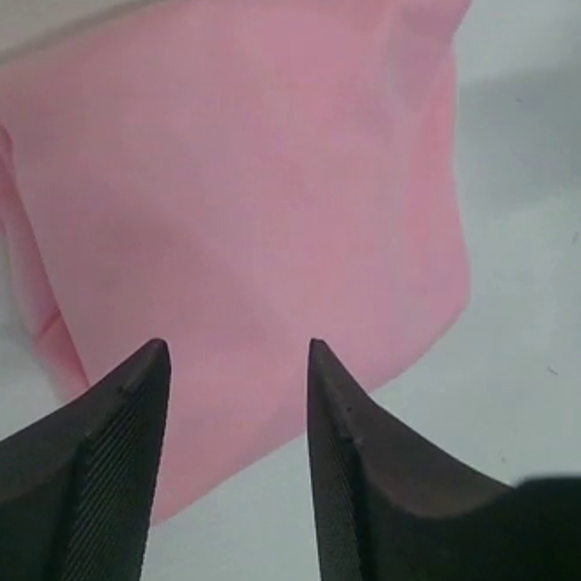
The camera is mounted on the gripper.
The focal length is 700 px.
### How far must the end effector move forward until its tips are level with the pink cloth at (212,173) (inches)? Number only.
3.8

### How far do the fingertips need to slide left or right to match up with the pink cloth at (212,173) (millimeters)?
12 left

